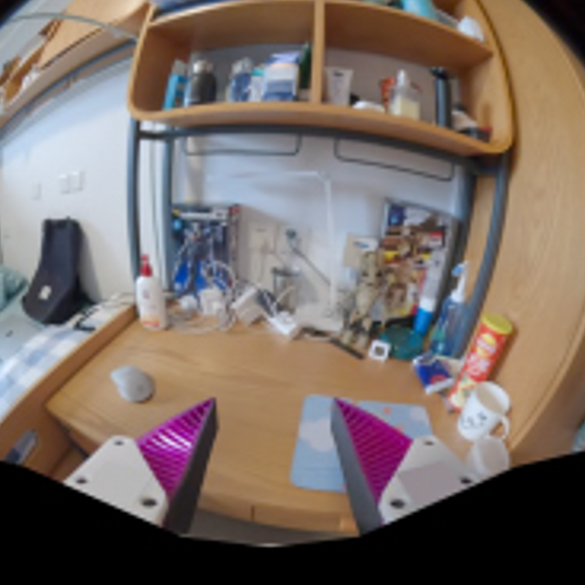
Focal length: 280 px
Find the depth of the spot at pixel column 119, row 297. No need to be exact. 33 in.
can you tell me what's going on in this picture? a gripper with purple-lined fingers is held over a wooden desk with a mouse, a mousepad, mugs, a red tube and a clutter of cables and bottles, with shelves above.
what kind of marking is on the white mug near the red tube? it has a simple dark face-like drawing on it.
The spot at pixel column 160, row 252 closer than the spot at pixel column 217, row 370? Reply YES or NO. NO.
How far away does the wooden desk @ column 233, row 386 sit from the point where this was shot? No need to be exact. 21 in.
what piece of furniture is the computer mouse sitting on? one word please desk
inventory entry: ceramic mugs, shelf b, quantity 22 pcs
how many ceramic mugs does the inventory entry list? the entry lists 22 pcs of ceramic mugs.
